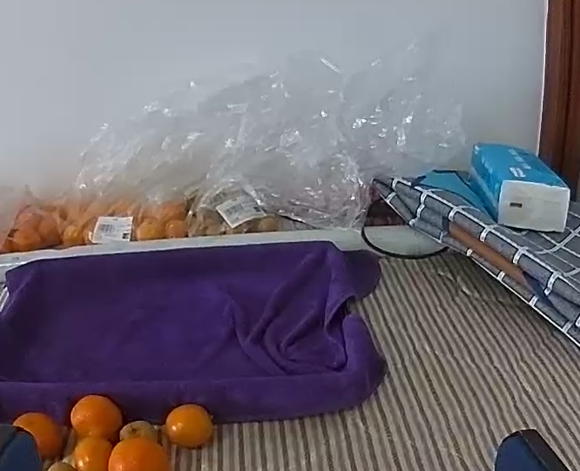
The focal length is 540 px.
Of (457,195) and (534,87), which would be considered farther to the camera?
(534,87)

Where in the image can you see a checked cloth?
(563, 259)

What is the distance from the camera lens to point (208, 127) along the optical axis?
669 mm

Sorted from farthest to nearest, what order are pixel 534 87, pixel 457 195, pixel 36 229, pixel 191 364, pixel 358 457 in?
pixel 534 87 > pixel 36 229 > pixel 457 195 > pixel 191 364 > pixel 358 457

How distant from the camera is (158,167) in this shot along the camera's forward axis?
2.217 ft

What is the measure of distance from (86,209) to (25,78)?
0.663 ft

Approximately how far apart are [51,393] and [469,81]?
65.9cm

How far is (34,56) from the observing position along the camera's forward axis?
0.629 metres

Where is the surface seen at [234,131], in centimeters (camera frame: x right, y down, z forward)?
(-6.8, -13.1, 66.3)

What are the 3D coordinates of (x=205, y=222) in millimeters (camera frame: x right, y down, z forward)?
(-100, -16, 631)

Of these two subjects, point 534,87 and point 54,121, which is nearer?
point 54,121

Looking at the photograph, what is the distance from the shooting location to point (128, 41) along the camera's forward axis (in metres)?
0.641

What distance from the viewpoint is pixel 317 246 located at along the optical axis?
22.01 inches

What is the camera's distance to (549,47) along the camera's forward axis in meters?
0.699

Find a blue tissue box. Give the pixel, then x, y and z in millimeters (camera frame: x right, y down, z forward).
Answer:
(519,185), at (254, -58, 557)

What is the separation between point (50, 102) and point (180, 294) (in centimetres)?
34.1

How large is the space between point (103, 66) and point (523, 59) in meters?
0.592

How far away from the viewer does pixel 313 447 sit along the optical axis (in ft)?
1.216

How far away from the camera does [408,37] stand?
2.239 ft
